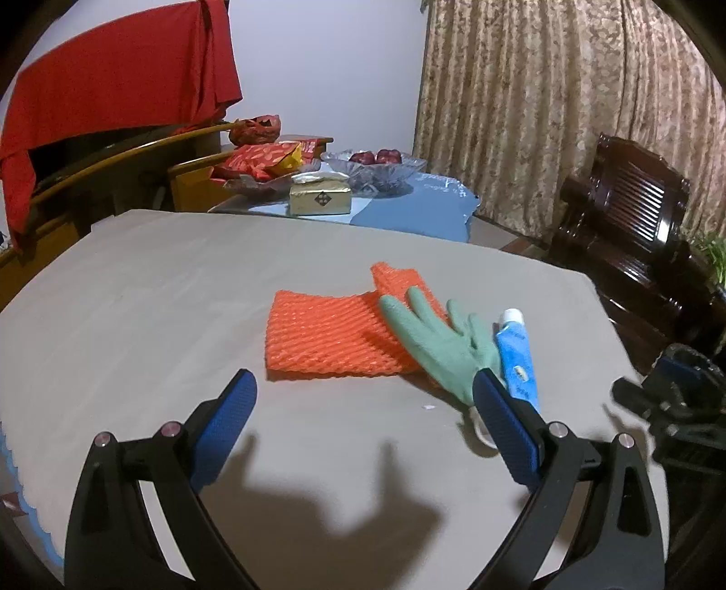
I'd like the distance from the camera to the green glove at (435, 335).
22.3 cm.

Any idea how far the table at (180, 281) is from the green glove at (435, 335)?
34.6 cm.

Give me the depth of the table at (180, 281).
33.7 cm.

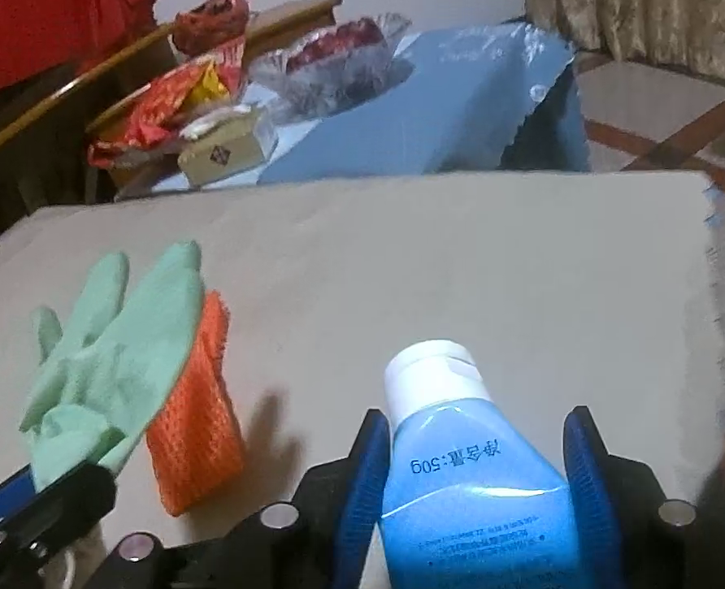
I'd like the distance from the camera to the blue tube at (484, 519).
9.5 cm.

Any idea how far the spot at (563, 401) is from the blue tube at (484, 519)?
18.0 cm.

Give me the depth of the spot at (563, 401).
25.3 cm.

